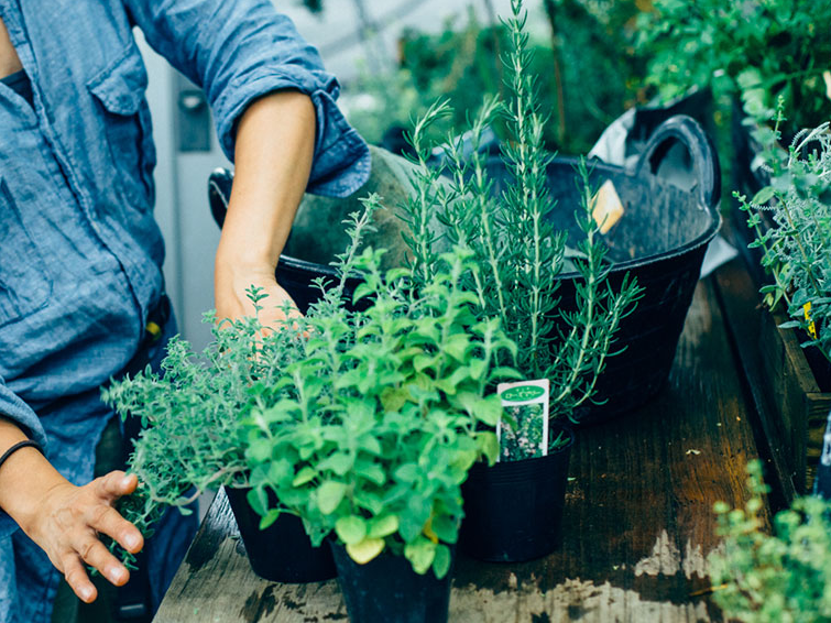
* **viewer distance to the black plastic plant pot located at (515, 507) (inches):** 42
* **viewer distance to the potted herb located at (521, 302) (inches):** 43
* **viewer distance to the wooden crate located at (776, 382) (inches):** 49
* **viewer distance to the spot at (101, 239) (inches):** 56
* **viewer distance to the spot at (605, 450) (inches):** 50
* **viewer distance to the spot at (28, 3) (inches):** 55
